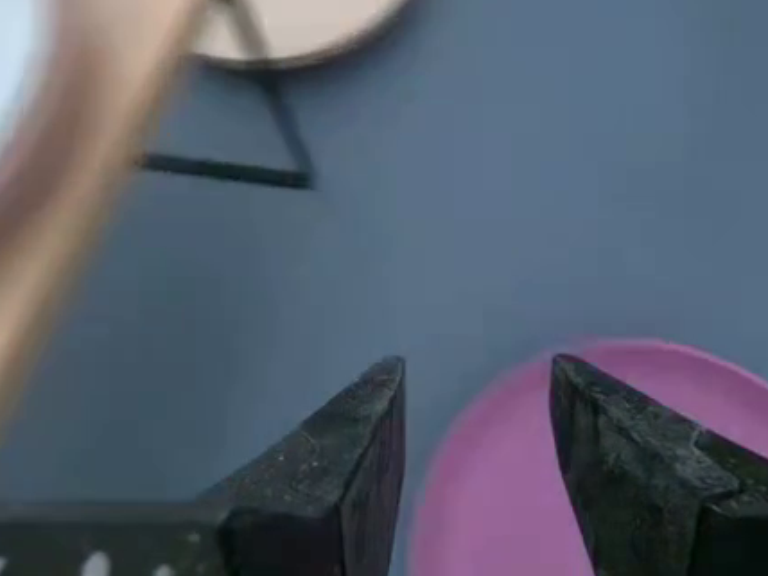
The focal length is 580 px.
Q1. Estimate the straight-line distance from the gripper tips to the pink plate seen at 499,555. Answer in a sentence.
A1. I'd put it at 7.0 inches.

